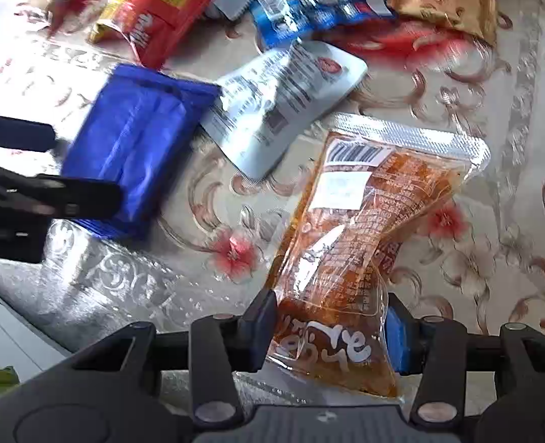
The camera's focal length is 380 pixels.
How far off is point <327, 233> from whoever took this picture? 136 millimeters
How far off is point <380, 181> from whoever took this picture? 136 millimeters
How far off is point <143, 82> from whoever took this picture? 200 millimeters
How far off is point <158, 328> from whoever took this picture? 175 millimeters
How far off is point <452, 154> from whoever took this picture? 132 millimeters
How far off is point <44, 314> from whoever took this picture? 185 millimeters
